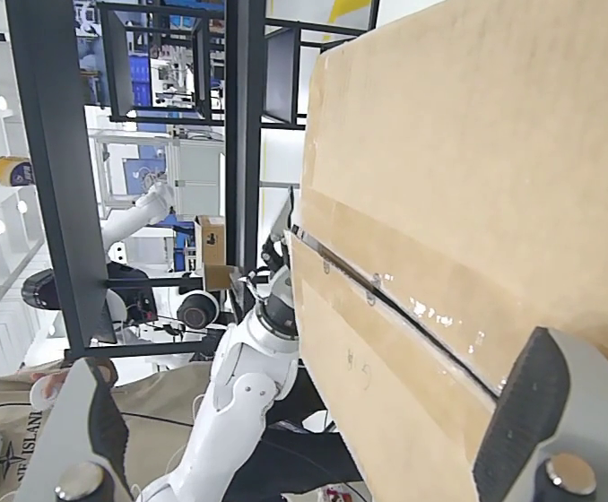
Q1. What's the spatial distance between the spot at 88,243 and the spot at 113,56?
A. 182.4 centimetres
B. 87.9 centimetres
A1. B. 87.9 centimetres

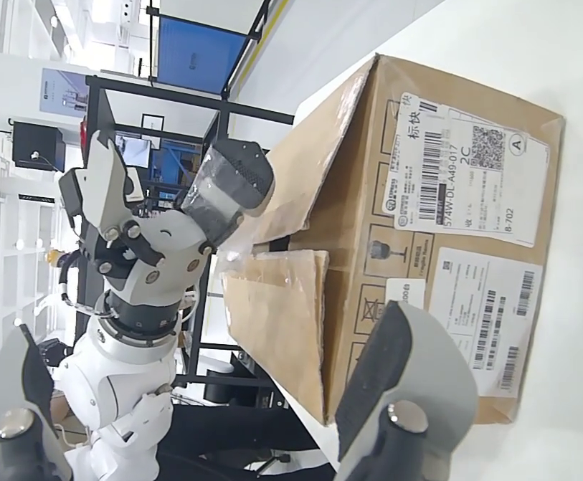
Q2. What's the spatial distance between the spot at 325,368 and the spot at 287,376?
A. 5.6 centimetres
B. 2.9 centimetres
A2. A. 5.6 centimetres

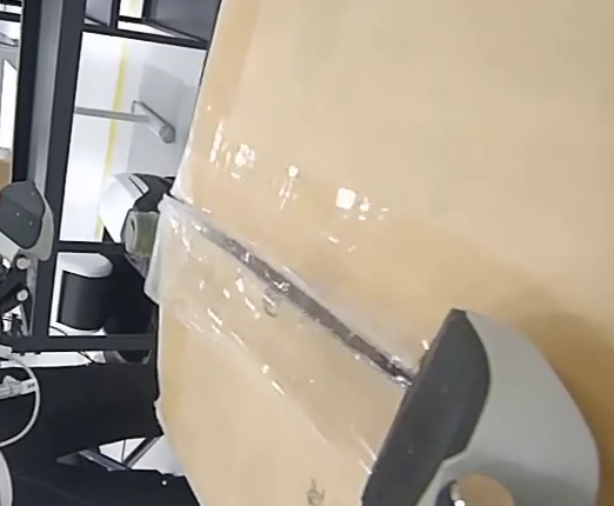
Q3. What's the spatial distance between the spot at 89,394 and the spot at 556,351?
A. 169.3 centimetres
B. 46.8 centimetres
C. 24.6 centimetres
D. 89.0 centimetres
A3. D. 89.0 centimetres

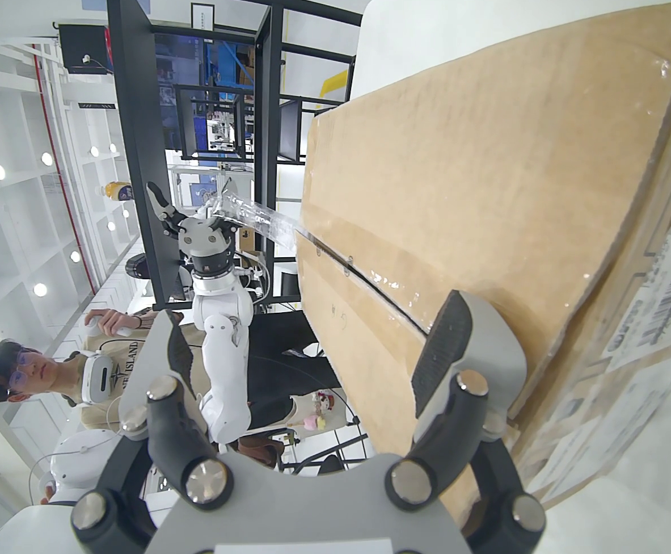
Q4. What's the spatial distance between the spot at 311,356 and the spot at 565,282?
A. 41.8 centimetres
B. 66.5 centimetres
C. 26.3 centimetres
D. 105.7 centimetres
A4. D. 105.7 centimetres

